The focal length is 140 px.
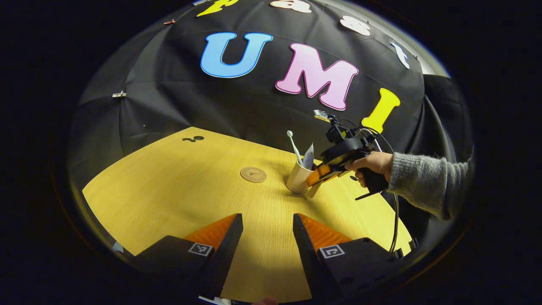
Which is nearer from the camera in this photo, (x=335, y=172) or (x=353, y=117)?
(x=335, y=172)

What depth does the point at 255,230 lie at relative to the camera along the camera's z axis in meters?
0.248

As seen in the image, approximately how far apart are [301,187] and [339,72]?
60.0cm

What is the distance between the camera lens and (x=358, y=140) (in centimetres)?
25.0

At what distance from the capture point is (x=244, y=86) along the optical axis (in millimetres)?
528

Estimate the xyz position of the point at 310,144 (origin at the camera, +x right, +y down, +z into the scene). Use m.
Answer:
(0.206, -0.065, 0.683)

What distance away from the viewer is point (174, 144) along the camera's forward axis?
0.465 m

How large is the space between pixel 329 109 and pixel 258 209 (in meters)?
0.570

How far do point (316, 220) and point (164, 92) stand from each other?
92.6cm

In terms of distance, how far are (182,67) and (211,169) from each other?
0.620 meters

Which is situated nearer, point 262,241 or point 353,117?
point 262,241

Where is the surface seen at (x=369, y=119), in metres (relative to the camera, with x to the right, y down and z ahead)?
(0.538, -0.222, 0.567)

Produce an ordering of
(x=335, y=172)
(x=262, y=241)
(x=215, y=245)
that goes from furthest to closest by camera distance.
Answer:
(x=335, y=172)
(x=262, y=241)
(x=215, y=245)

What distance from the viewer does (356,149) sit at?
24.1 centimetres

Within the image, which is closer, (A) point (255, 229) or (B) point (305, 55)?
(A) point (255, 229)

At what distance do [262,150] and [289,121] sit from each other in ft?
0.691

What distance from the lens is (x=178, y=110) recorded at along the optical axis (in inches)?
22.77

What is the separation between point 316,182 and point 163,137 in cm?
82.5

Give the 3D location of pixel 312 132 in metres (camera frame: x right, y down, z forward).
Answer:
(0.207, -0.127, 0.644)

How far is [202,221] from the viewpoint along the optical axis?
0.223m

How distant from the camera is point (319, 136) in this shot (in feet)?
2.133

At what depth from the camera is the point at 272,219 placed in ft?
0.951

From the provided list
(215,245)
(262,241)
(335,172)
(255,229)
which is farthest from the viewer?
(335,172)
